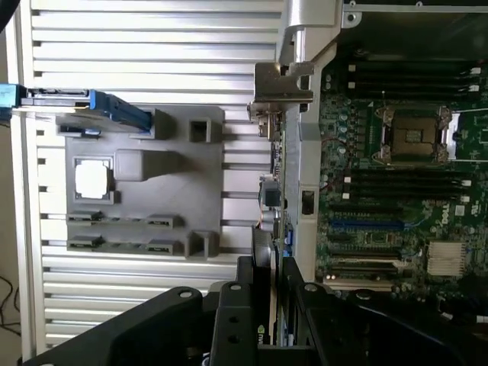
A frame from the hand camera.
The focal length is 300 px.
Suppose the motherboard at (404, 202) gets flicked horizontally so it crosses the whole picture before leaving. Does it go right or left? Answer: Left.
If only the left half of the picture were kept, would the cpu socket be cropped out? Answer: Yes.
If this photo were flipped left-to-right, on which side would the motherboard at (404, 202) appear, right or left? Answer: Left.
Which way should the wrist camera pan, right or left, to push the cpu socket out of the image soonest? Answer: Left.
